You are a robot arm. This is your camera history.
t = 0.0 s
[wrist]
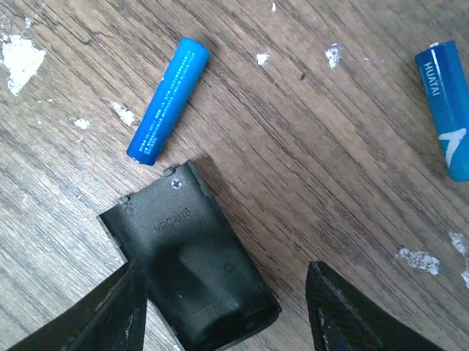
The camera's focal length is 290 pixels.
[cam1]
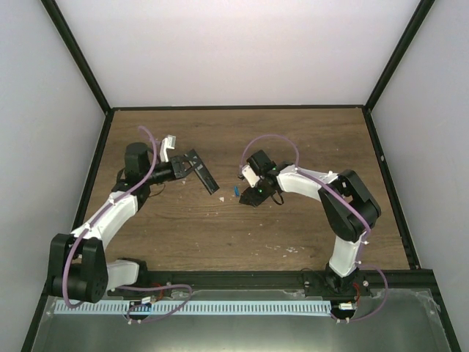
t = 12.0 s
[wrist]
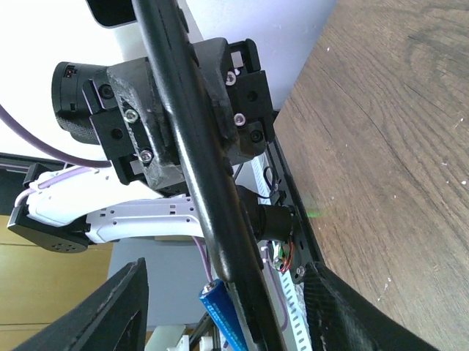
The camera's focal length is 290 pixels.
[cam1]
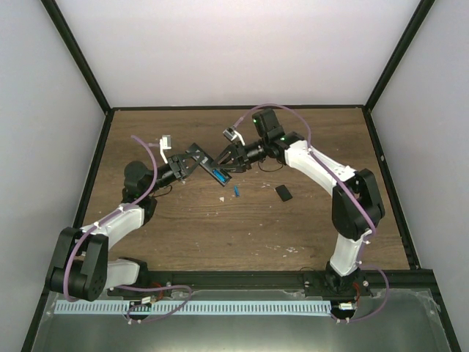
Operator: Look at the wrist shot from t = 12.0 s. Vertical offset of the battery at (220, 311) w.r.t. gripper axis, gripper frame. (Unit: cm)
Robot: down: 1.1
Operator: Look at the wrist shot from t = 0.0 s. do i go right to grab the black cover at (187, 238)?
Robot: no
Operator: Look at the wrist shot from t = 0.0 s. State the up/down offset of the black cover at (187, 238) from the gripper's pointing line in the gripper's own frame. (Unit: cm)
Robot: up: 0.7
